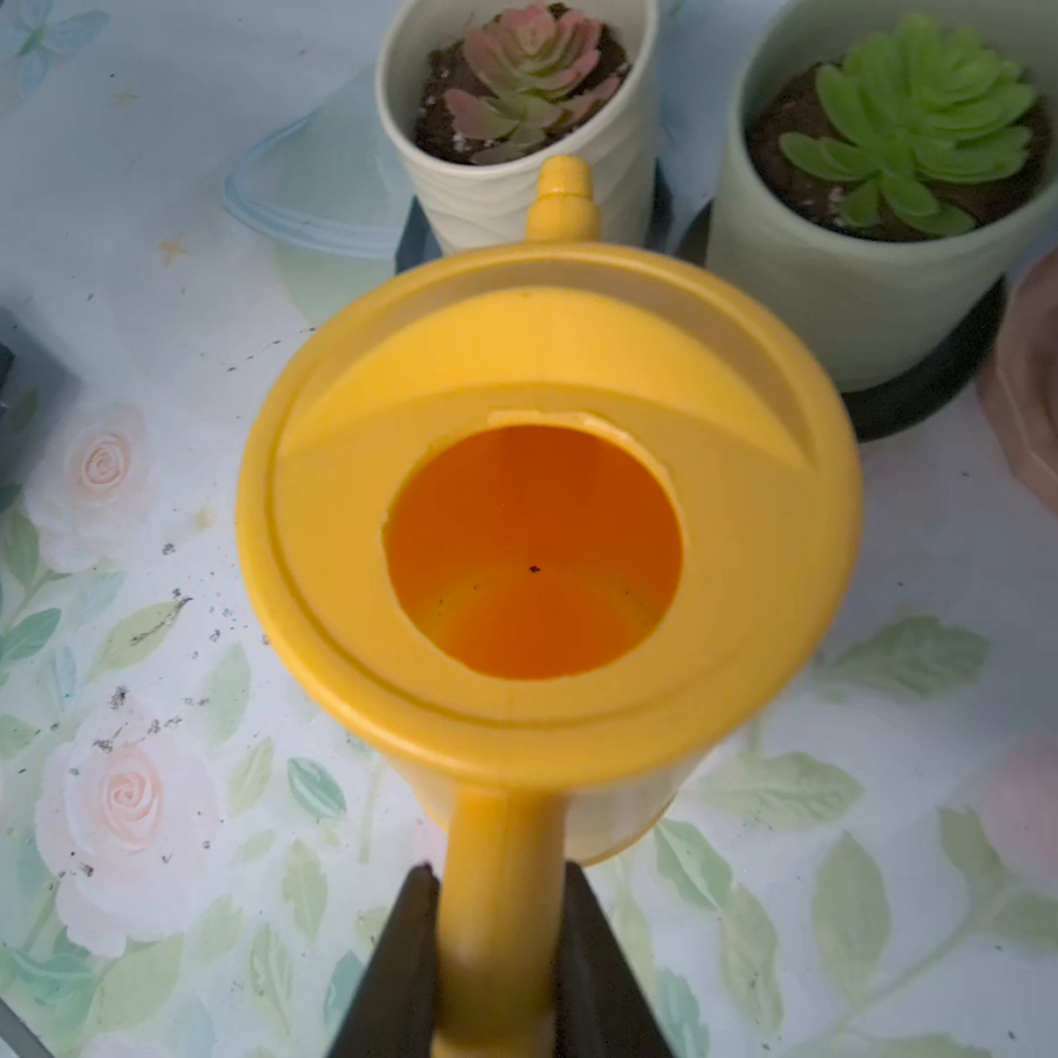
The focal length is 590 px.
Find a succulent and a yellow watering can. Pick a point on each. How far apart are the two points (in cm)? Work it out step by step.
Succulent: at (926, 97), depth ≈ 18.0 cm
Yellow watering can: at (427, 487), depth ≈ 9.4 cm
Offset across the image ≈ 18.6 cm
Depth offset = 18.0 - 9.4 = 8.6 cm
Straight-line distance = √(offset across the image² + depth offset²) = √(18.6² + 8.6²) = 20.5 cm
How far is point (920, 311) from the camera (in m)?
0.196
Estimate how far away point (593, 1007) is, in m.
0.058
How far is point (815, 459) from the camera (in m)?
0.080
